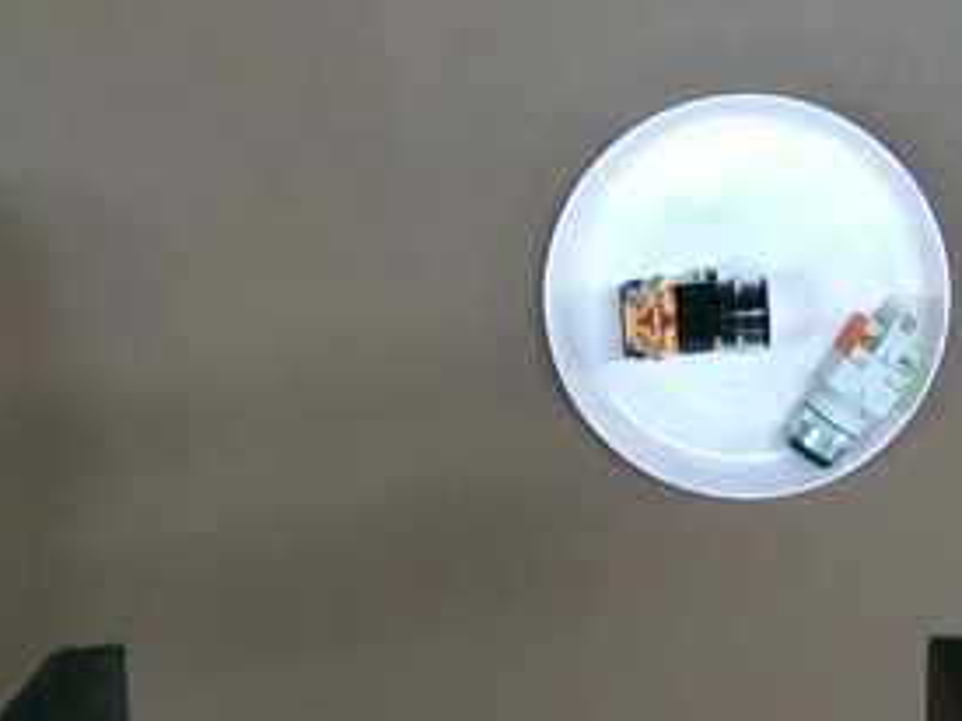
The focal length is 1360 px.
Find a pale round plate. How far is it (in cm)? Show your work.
Pixel: (774, 187)
Edges: (543, 297), (949, 297)
Span in the image = 949 - 543 = 406 px
Physical span ≈ 18.5 cm
Distance from the camera = focal length * physical span / span in the image = 1360 * 18.5 / 406 = 62.0 cm
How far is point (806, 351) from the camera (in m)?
0.63
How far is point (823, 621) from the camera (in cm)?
63.6
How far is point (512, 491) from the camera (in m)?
0.64
